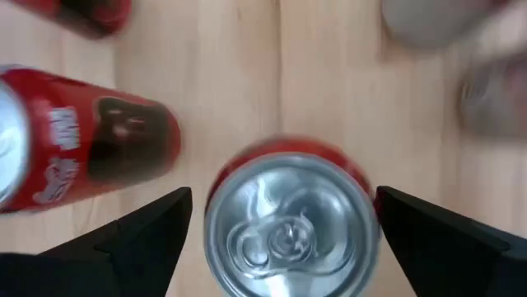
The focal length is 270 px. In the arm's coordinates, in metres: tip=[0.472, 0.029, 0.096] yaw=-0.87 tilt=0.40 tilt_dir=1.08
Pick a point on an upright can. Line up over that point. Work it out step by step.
Upright can: pixel (290, 223)
Going straight down, the gripper lands at: (286, 195)
Gap right in the picture ≈ 0.002 m
Gap up in the picture ≈ -0.006 m
Picture right, in the arm's axes = (cos(yaw), sin(yaw)) = (cos(-0.87), sin(-0.87)) = (0.645, -0.764)
Picture up, in the arm's axes = (-sin(yaw), cos(yaw)) = (0.764, 0.645)
Move = gap right × picture right + gap up × picture up = 0.002 × (0.645, -0.764) + (-0.006) × (0.764, 0.645) = (-0.003, -0.005) m
Target = tip + move = (0.472, 0.029) + (-0.003, -0.005) = (0.469, 0.024) m
Length of the move = √((-0.003)² + (-0.005)²) = 0.006 m
Lined up already (within 0.02 m)? 0.006 < 0.02, so yes
